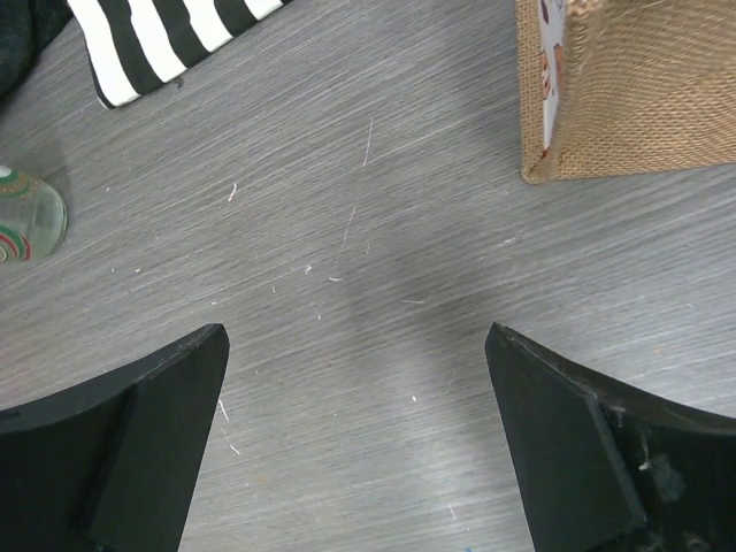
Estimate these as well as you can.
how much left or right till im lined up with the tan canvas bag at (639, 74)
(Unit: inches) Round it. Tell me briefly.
Best guess: 4 inches to the right.
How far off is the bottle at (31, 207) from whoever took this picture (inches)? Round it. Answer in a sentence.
The depth is 12 inches.
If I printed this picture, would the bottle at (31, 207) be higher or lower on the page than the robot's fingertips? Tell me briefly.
In the picture, the bottle at (31, 207) appears higher than the robot's fingertips.
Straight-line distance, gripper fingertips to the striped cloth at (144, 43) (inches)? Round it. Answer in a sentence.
I estimate 11 inches.
